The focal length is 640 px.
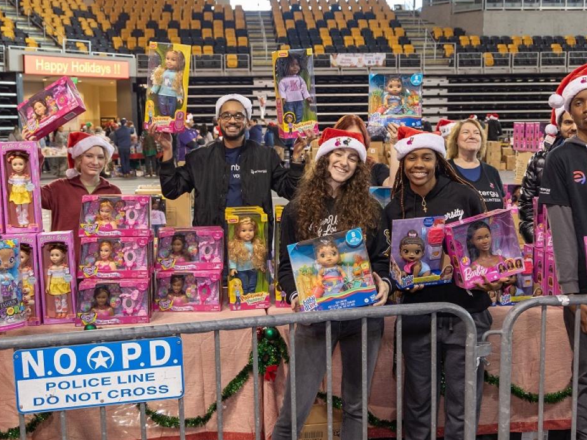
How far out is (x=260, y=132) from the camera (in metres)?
13.2

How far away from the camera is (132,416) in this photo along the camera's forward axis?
279 centimetres

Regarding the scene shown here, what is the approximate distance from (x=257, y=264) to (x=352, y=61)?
1606 cm

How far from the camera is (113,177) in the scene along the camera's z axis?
47.1 ft

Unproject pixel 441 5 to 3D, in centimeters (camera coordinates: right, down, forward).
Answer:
(515, -747, 2210)

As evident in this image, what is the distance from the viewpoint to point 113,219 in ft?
9.37

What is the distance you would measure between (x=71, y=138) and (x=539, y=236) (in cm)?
268

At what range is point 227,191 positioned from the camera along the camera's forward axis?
3.32 meters

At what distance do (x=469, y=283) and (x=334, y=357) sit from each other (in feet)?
2.40

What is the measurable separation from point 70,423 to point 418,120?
2.78 meters

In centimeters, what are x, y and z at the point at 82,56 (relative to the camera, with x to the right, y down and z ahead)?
(-535, -415, 1582)

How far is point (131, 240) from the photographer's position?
9.28 feet

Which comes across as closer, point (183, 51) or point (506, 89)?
point (183, 51)

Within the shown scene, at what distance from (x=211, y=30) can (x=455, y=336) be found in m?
19.3

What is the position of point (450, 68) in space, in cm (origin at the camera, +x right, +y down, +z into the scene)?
(476, -461, 1941)

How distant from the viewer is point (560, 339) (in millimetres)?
3030

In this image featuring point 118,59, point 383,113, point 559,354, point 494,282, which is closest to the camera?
point 494,282

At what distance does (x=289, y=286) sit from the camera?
2533mm

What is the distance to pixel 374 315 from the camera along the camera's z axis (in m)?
2.10

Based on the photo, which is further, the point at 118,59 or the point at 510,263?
the point at 118,59

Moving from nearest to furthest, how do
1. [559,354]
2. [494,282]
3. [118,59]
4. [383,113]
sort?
1. [494,282]
2. [559,354]
3. [383,113]
4. [118,59]

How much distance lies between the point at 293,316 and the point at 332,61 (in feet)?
56.0

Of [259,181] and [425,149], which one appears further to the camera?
[259,181]
